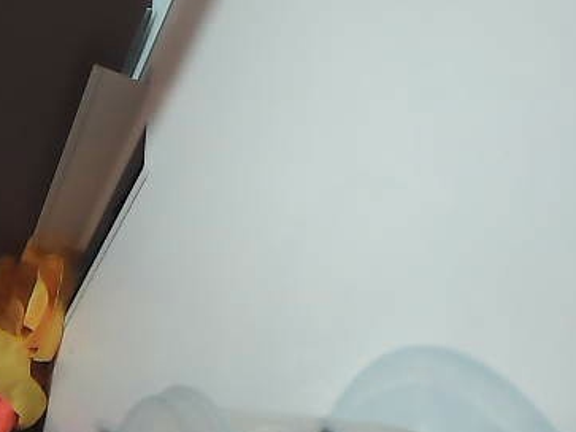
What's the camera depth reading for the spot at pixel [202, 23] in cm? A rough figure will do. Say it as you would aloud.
fifty-two centimetres
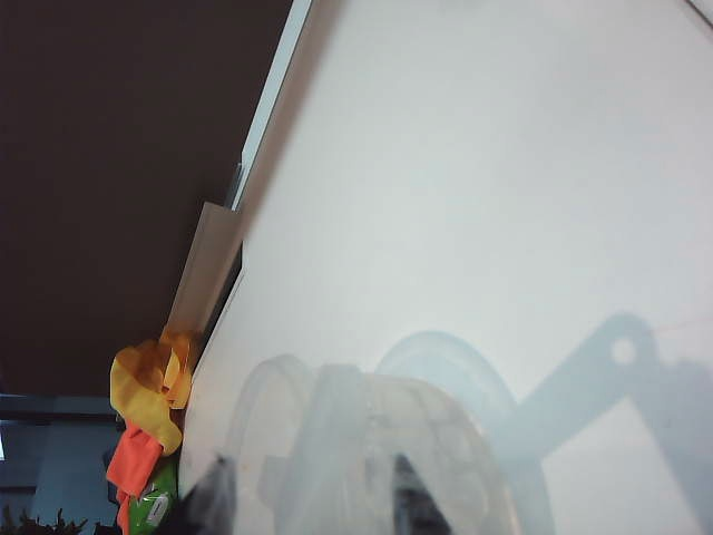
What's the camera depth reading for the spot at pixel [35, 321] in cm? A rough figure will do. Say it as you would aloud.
ninety centimetres
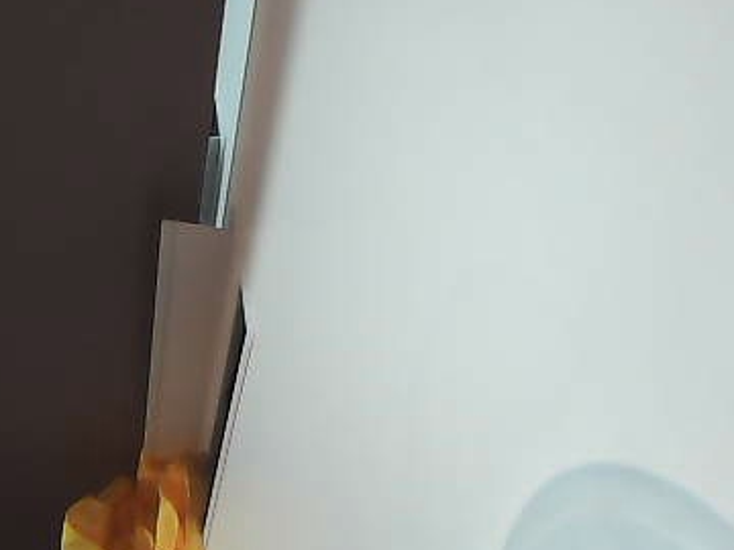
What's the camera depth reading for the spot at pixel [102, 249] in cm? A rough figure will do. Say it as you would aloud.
seventy-two centimetres
